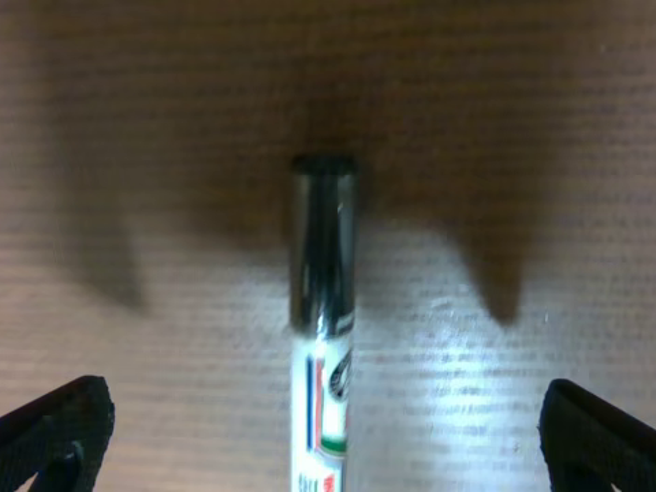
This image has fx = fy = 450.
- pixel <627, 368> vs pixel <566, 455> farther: Pixel <627, 368>.
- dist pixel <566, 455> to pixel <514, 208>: 51 millimeters.
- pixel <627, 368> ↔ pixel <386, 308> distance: 64 millimeters.
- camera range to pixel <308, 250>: 95 millimeters.
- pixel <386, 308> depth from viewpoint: 111 millimeters.
